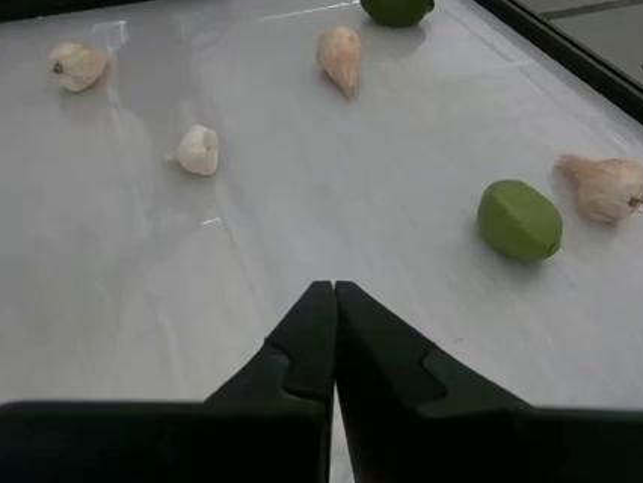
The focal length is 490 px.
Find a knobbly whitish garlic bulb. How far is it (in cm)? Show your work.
Position in the image: (340, 44)
Endpoints: (339, 26), (339, 86)
Apparent span = 86 - 26 = 60 px
True span: about 5.4 cm
Depth = focal length * true span / apparent span = 490 * 5.4 / 60 = 44.1 cm
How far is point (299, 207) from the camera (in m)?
0.35
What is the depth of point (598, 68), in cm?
45.9
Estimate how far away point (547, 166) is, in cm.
38.7
